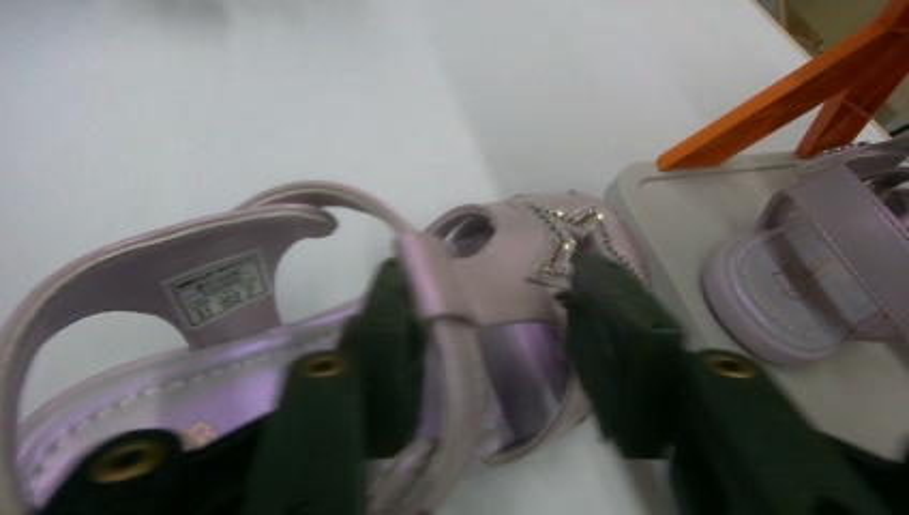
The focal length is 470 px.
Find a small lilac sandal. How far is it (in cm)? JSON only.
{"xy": [807, 290], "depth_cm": 17.9}
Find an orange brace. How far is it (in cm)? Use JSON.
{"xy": [850, 78], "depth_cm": 19.7}
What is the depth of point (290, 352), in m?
0.115
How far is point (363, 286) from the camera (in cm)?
15.5
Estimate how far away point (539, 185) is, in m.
0.202
